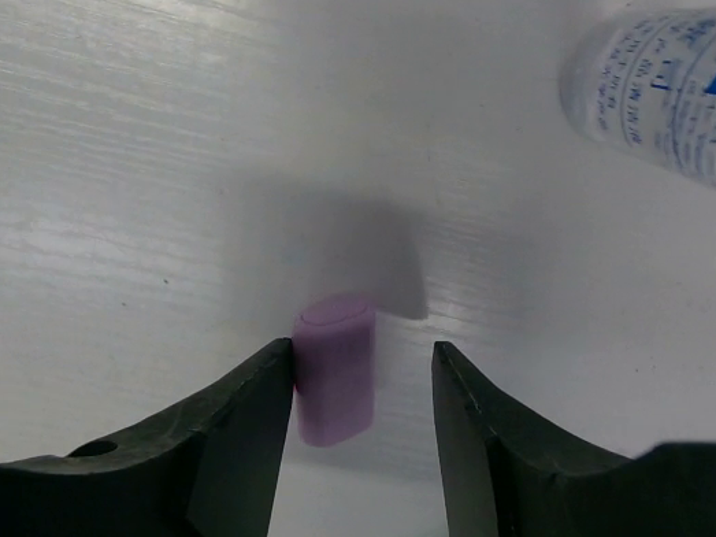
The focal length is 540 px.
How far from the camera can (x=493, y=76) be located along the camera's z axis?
0.435 ft

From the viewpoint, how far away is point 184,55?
0.411ft

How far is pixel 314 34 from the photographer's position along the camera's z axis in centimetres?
12.6

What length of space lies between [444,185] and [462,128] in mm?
15

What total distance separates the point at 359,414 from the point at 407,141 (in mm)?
75

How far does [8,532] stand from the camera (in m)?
0.043

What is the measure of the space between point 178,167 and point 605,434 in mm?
164

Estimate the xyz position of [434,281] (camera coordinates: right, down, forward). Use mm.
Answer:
(22, 4, 154)

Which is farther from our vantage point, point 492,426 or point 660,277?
point 660,277

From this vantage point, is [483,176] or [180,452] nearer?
[180,452]

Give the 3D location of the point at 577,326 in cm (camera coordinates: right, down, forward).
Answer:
(6.9, 1.8, 16.5)

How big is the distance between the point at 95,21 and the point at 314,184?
0.060 m

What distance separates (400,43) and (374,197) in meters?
0.038

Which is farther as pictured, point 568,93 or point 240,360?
point 240,360

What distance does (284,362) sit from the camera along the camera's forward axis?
13.7 centimetres

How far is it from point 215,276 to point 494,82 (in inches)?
3.49

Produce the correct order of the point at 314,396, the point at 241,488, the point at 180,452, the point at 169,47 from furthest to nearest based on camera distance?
the point at 314,396
the point at 169,47
the point at 241,488
the point at 180,452

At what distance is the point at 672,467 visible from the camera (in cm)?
3.2

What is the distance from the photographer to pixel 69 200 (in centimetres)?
13.7

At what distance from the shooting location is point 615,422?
182 millimetres

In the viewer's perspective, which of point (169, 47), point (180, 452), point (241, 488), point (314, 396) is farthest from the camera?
point (314, 396)

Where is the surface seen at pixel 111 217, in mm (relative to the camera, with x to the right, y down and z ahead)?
(-63, -13, 139)

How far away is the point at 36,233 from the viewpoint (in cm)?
13.9
